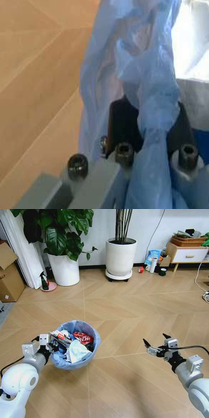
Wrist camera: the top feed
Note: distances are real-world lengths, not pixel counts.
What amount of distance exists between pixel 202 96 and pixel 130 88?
0.04 m

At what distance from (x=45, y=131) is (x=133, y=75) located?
1.401ft

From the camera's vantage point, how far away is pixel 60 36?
2.131 feet

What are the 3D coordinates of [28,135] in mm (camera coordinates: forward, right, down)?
(514, -161, 49)

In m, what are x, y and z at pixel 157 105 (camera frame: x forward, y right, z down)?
(0.107, 0.025, 0.000)

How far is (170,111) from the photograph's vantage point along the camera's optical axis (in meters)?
0.11

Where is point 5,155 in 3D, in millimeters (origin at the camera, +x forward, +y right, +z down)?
(493, -202, 77)

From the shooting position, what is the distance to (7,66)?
0.60m

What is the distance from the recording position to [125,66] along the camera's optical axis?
0.12 metres

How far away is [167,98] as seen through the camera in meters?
0.11

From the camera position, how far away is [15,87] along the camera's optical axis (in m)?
0.57

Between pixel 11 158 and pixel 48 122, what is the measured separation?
91mm

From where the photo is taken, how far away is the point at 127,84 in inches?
4.78

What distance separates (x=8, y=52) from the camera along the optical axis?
0.62m

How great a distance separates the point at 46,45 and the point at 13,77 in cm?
10.8

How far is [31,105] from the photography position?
1.792ft
